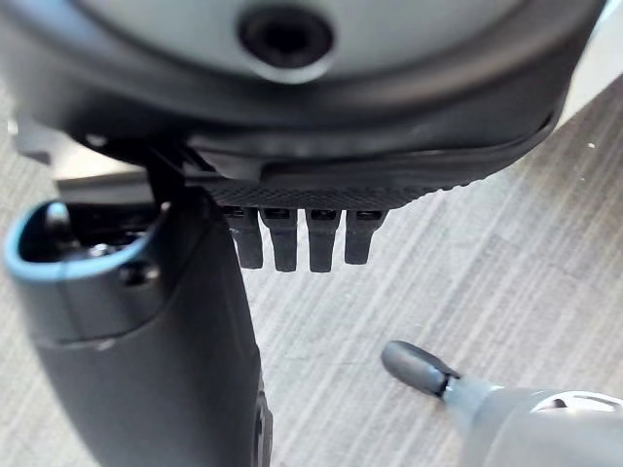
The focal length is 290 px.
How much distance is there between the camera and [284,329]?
59.6cm

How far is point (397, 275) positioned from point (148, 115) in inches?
23.17

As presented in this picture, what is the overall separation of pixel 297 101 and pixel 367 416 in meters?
0.669

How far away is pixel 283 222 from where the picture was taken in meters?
0.125

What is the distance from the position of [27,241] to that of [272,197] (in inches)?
2.10

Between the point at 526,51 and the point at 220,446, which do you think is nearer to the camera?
the point at 526,51

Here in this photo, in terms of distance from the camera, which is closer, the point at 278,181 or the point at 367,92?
the point at 367,92

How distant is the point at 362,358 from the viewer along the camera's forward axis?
59.3cm

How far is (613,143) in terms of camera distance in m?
0.588

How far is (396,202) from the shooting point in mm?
94

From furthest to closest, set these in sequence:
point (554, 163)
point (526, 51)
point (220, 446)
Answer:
point (554, 163) → point (220, 446) → point (526, 51)

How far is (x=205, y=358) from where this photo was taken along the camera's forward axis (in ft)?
0.201

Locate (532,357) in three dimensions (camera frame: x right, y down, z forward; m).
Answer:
(0.447, 0.227, 0.588)

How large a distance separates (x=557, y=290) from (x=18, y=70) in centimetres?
77.8

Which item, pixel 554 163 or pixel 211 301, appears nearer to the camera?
pixel 211 301

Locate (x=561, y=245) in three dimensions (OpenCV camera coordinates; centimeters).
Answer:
(50.5, 0.3, 58.9)

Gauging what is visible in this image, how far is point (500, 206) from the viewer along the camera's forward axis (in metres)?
0.588

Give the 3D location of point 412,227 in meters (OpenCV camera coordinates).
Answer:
(0.206, -0.035, 0.592)

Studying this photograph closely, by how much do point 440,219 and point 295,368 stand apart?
1.378 ft

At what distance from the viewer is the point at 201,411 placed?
62mm

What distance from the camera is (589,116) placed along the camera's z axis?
0.584 meters

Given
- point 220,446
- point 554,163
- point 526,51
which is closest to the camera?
point 526,51
